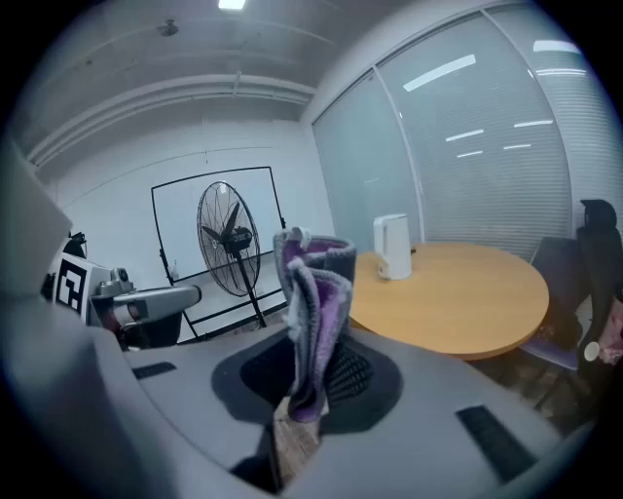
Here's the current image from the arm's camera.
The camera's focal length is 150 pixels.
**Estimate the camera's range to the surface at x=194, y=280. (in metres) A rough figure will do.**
The z-distance from the camera to the surface at x=194, y=280 is 1.4 m.

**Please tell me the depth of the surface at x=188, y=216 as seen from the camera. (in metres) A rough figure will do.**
The surface at x=188, y=216 sits 1.2 m from the camera.

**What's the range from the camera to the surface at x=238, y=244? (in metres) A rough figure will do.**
The camera sees the surface at x=238, y=244 at a depth of 1.0 m.

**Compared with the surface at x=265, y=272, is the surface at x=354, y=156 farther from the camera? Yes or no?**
no

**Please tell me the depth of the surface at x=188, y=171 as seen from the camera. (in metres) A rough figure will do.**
The z-distance from the camera to the surface at x=188, y=171 is 1.3 m.

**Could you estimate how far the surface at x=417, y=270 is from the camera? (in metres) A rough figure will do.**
From where the picture was taken, the surface at x=417, y=270 is about 0.6 m away.

